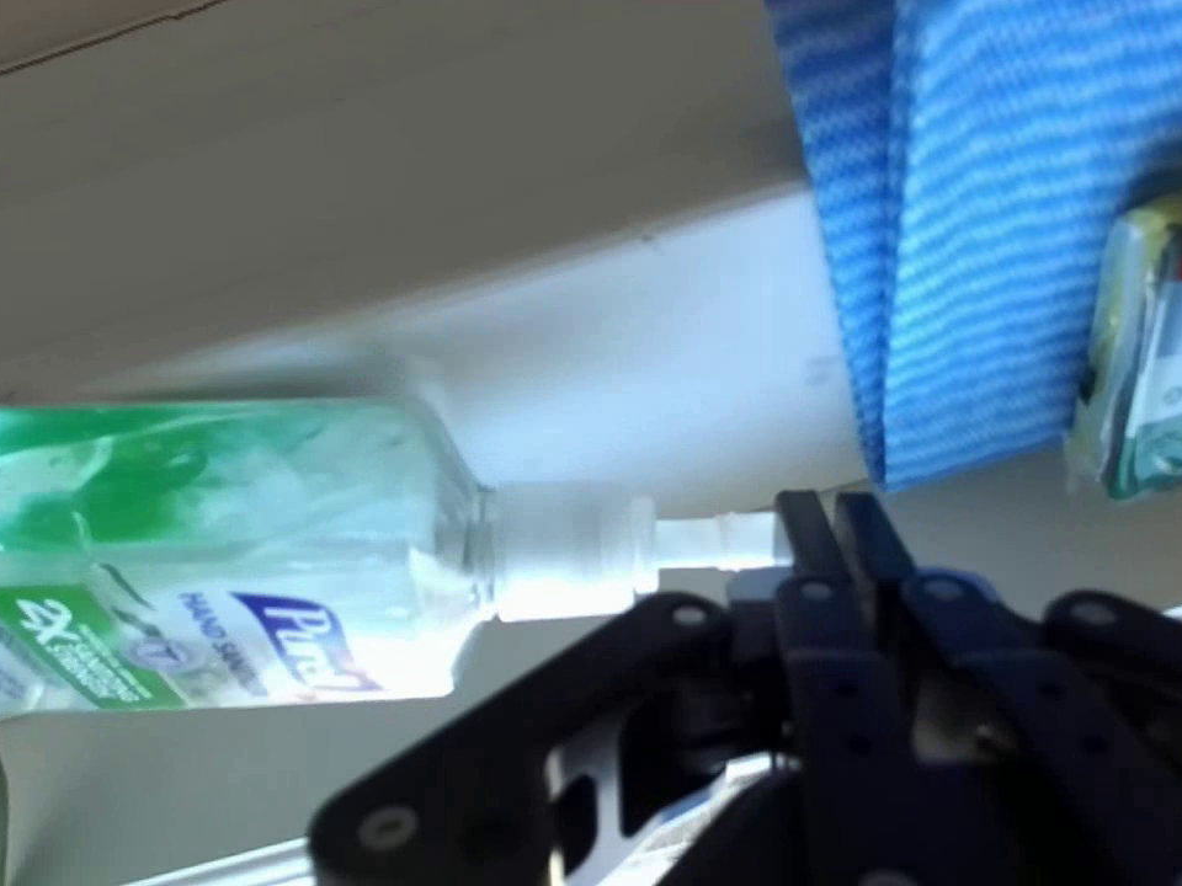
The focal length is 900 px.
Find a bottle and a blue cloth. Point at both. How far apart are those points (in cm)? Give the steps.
Bottle: at (253, 551), depth ≈ 15.9 cm
Blue cloth: at (1002, 115), depth ≈ 14.5 cm
Offset in the image plane ≈ 14.5 cm
Depth offset = 15.9 - 14.5 = 1.4 cm
Distance = sqrt(offset in the image plane^2 + depth offset^2) = sqrt(14.5^2 + 1.4^2) = 14.6 cm
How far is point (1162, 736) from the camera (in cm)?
11.1
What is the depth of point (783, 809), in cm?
8.8
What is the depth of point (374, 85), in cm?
22.7
